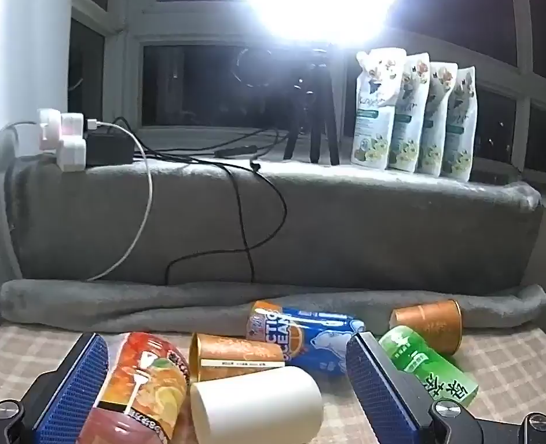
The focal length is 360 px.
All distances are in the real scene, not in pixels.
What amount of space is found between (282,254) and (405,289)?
0.19 m

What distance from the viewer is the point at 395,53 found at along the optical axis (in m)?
0.54

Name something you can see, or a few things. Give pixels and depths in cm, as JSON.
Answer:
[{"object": "orange fruit-print cup", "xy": [134, 400], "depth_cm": 20.5}, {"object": "copper paper cup", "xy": [234, 354], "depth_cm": 29.5}, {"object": "blue can", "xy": [307, 334], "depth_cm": 34.5}, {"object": "white cup", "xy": [256, 415], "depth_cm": 22.5}]

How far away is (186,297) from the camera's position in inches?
16.17

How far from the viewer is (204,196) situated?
407mm

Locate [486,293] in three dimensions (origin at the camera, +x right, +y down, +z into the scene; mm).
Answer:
(354, 109, 503)

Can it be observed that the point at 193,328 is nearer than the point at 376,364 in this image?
No

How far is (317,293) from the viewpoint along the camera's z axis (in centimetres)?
44.5

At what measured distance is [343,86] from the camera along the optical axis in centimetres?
112.5

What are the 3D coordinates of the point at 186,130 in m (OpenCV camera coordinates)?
(-0.278, -0.305, 1.123)

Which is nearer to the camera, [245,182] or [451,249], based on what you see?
[245,182]

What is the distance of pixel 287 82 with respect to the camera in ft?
3.72

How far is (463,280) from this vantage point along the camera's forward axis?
1.604 feet

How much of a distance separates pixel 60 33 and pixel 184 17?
20.90 inches

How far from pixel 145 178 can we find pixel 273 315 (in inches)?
8.35

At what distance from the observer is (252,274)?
1.430 ft

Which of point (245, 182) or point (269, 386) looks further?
point (245, 182)

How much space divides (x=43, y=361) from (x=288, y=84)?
107.4 centimetres
